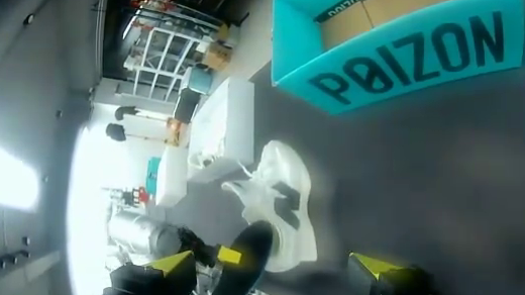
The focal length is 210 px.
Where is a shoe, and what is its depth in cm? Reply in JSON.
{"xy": [275, 194], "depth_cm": 41.0}
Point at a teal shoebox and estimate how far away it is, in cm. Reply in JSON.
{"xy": [362, 71], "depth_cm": 25.4}
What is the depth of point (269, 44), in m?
2.112
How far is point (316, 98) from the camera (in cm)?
34.7
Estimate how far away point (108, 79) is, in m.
3.535
